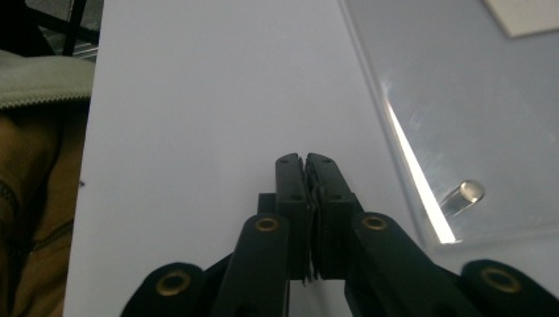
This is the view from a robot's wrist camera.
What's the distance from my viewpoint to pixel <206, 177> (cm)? 12.6
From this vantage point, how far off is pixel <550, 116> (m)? 0.122
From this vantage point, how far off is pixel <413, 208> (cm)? 11.2
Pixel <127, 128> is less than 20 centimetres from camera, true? yep
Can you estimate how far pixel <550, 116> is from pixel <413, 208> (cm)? 7.4
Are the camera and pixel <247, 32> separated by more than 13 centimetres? yep
